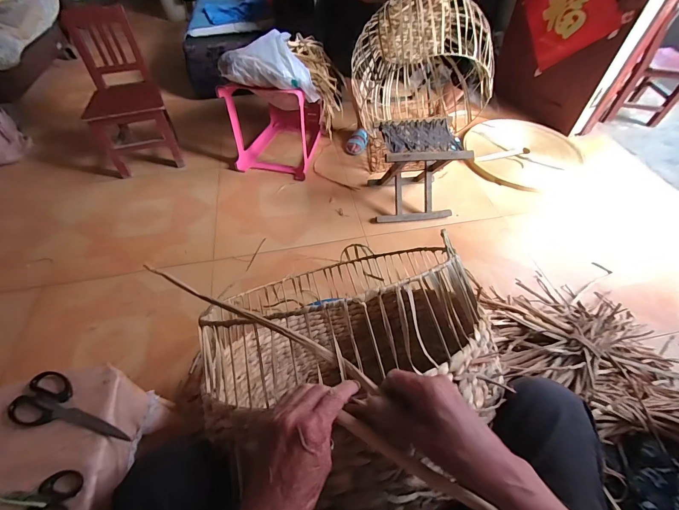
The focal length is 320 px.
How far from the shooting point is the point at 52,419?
18.78 inches

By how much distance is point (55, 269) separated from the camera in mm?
1171

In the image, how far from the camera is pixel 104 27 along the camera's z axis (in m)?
1.329

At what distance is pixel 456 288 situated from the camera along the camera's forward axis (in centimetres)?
49.8

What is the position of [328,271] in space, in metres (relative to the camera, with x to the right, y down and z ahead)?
(-0.030, 0.044, 0.884)

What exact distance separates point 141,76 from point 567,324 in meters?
1.934

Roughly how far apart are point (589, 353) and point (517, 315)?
0.593 feet

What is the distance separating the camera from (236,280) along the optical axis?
114.1 centimetres

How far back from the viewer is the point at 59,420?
47.6 centimetres

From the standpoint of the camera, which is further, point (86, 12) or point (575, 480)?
point (86, 12)

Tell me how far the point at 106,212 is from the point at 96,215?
37 millimetres

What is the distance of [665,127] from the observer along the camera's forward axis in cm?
169.1

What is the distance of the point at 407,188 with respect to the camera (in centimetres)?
146.0

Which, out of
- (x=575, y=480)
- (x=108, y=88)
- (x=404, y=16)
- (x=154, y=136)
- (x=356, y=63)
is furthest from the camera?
(x=154, y=136)

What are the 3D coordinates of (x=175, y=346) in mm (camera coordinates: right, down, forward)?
(-516, 286, 1007)

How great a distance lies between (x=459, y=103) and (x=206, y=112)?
49.63 inches

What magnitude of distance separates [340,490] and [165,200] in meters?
1.388

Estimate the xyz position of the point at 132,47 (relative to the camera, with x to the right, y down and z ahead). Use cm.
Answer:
(-89.8, -90.2, 139.4)

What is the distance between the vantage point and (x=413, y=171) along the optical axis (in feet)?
4.881

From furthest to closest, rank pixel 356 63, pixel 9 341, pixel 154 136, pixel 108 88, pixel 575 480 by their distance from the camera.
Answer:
pixel 154 136 → pixel 108 88 → pixel 356 63 → pixel 9 341 → pixel 575 480

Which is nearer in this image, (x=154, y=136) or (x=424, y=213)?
(x=424, y=213)

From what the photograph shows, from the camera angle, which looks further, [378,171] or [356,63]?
[378,171]

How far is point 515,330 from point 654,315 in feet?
1.800
